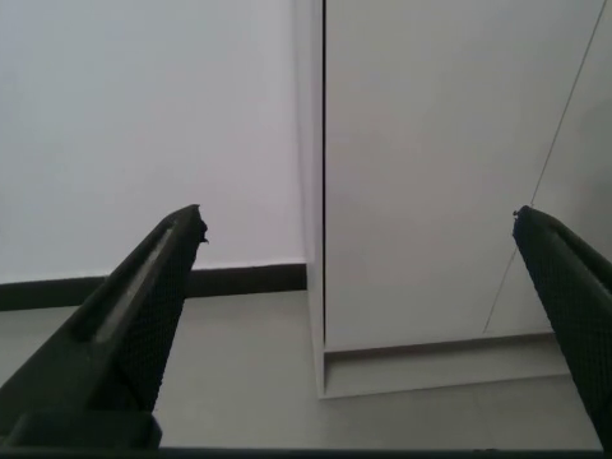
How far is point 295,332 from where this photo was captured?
720 mm

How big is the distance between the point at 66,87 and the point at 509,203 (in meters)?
0.583

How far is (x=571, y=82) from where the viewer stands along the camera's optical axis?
35.8 centimetres

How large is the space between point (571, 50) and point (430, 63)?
126 millimetres

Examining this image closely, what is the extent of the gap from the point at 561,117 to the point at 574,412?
1.559 feet

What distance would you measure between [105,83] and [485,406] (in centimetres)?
72.1

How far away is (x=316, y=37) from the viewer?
12.47 inches

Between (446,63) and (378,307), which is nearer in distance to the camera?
(446,63)

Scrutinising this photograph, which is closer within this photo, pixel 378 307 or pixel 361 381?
pixel 378 307

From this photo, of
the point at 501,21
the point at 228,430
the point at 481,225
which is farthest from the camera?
the point at 228,430

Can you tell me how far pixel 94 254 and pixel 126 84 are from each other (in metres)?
0.304

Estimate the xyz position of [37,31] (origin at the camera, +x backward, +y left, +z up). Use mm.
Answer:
(-542, 338, 250)

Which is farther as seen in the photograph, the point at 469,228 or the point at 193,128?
the point at 193,128

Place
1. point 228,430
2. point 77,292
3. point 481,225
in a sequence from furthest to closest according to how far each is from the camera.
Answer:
point 77,292
point 228,430
point 481,225

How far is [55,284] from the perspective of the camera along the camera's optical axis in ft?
2.445

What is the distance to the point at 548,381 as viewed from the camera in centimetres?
64.6

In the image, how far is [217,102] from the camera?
600mm

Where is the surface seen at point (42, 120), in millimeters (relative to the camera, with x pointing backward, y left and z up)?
(-600, 368, 153)

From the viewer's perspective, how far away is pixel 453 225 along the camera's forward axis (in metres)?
0.441

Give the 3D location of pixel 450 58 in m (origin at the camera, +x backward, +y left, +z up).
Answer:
(-0.337, -0.120, 0.142)

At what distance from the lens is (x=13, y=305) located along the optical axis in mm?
757

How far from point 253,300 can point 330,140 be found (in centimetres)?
47.1

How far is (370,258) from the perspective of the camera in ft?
1.493
